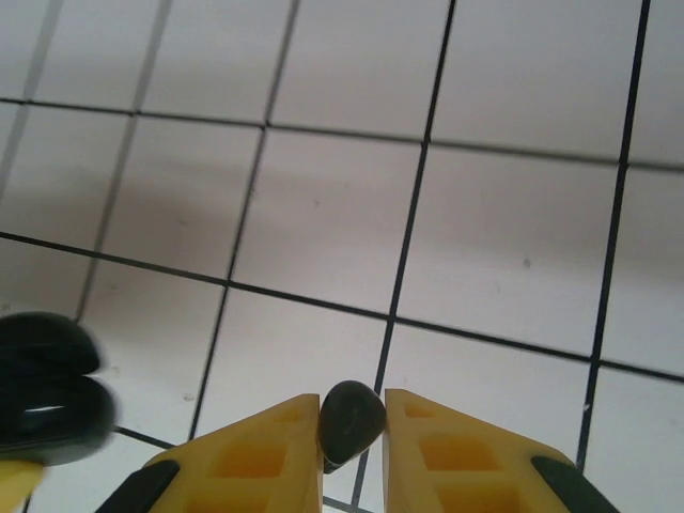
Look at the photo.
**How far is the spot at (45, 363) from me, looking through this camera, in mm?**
The camera is 127mm from the spot at (45, 363).

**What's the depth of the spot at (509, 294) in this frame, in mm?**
Maybe 214mm.

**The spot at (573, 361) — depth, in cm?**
It's roughly 20.3cm from the lens.

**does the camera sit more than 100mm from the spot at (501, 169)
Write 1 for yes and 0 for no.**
1

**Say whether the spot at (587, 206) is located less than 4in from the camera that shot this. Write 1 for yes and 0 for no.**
0

